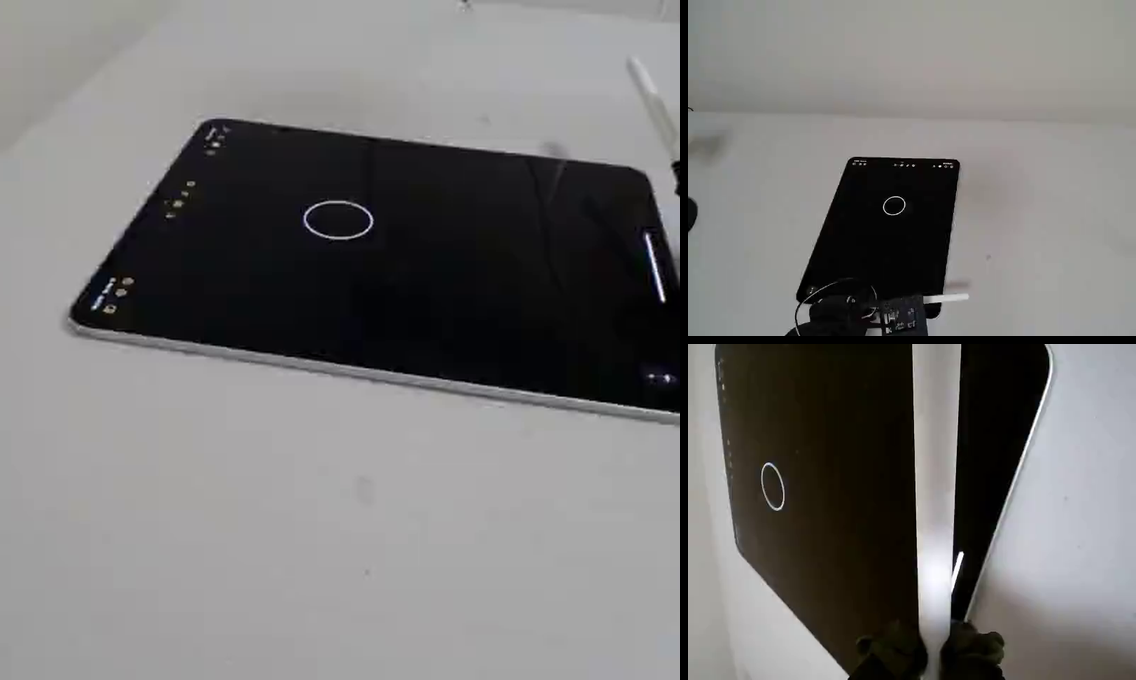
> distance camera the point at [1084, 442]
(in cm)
7.4 cm
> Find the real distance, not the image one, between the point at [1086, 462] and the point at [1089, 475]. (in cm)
0.4 cm
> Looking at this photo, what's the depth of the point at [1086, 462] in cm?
7.5 cm
